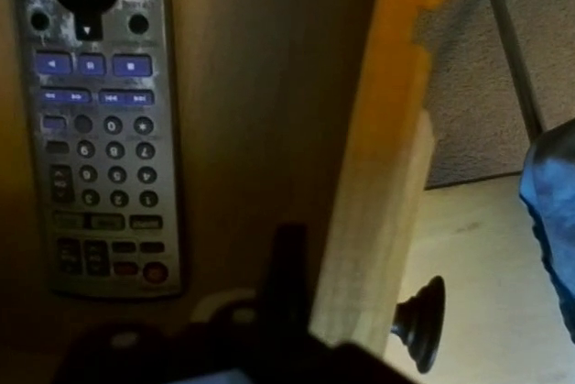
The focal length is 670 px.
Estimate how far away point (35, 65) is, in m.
0.239
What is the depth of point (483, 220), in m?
0.468
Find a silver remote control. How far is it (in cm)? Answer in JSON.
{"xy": [96, 126], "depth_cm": 24.5}
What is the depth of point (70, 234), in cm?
25.6
